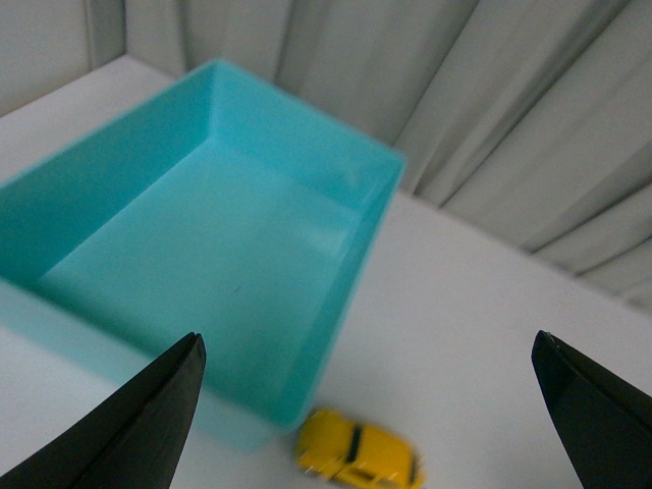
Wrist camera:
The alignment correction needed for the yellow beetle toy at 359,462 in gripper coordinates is 1 centimeter to the right and 20 centimeters down.
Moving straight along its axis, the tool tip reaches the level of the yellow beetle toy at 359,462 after 9 centimeters.
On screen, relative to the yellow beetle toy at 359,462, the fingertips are higher.
